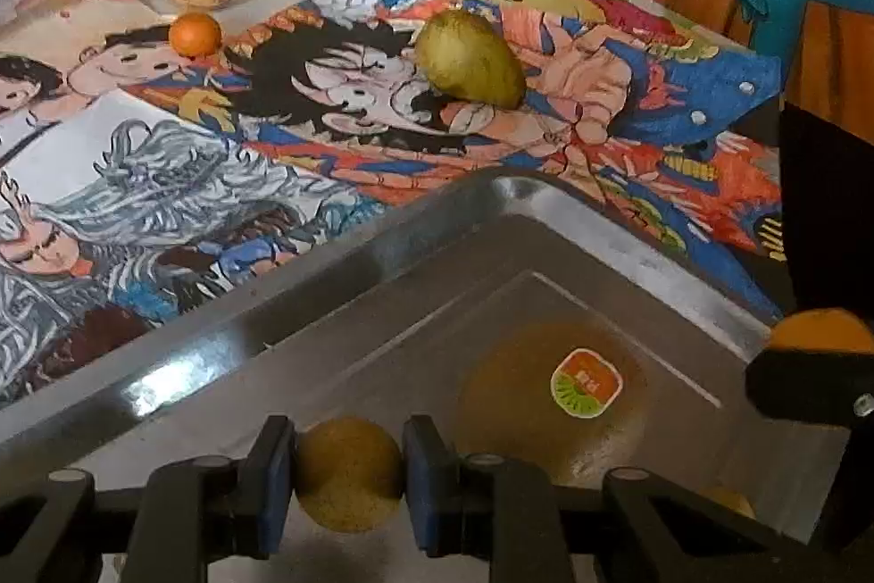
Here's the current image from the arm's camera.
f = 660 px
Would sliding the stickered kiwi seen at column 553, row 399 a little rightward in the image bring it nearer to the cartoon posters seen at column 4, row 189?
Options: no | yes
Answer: no
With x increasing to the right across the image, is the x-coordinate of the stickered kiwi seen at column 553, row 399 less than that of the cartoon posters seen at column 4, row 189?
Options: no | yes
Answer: no
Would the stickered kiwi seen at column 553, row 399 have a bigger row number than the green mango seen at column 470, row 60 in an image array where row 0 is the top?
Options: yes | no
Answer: yes
